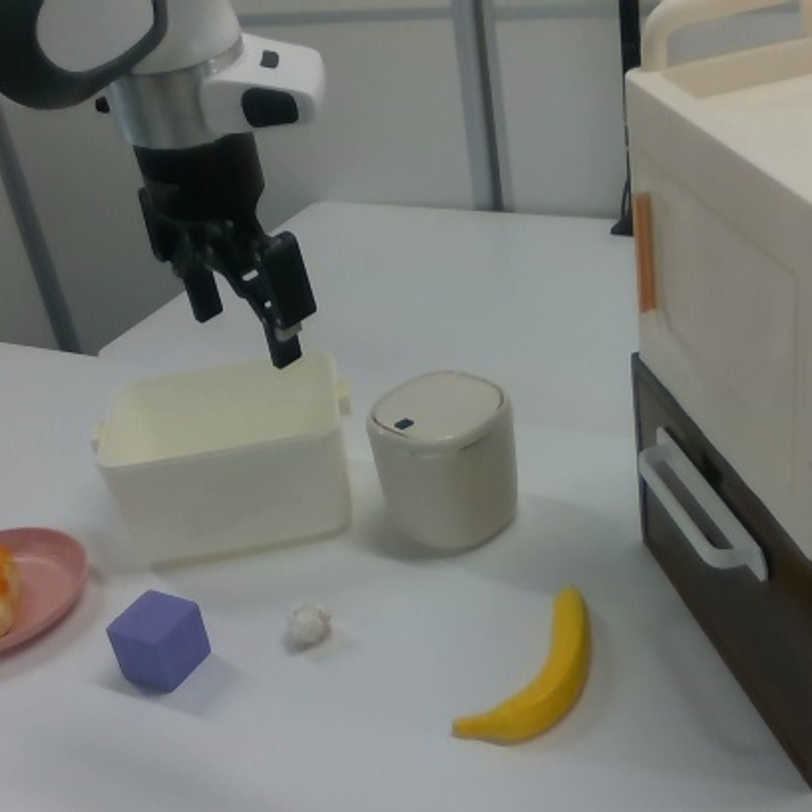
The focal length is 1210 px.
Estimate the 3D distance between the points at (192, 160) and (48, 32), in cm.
14.2
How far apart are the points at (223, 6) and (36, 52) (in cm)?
13.8
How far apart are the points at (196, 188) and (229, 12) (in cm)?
10.5
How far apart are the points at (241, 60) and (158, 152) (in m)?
0.08
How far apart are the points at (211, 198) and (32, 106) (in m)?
0.14
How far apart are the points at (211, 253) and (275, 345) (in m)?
0.07
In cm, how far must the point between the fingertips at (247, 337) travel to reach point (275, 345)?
5.4
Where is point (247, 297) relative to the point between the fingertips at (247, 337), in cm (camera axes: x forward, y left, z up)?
-6.9, -1.2, 1.8
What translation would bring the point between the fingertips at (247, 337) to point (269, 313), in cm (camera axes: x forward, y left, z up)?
-6.8, -2.6, 0.8
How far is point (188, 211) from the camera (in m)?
0.76
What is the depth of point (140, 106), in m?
0.71
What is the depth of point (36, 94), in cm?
62.4
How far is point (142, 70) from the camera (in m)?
0.70
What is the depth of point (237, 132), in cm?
75.8
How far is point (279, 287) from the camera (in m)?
0.77
